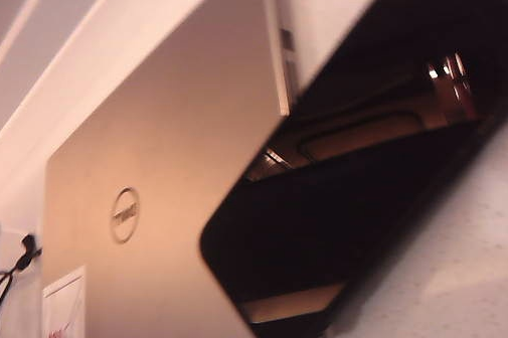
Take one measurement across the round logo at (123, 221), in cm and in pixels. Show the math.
Real size ≈ 4.0 cm
Edge pixels: (122, 243), (127, 187)
Size in the image = √((127 - 122)² + (243 - 187)²) = 56 px
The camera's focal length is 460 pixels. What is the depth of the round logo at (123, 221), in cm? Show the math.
Distance = focal length × real size / size in the image = 460 × 4.0 / 56 = 32.9 cm
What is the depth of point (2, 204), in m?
0.61
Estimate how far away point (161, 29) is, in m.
0.38
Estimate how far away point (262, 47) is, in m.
0.24
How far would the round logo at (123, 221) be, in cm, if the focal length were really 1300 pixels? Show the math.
Distance = focal length × real size / size in the image = 1300 × 4.0 / 56 = 92.9 cm
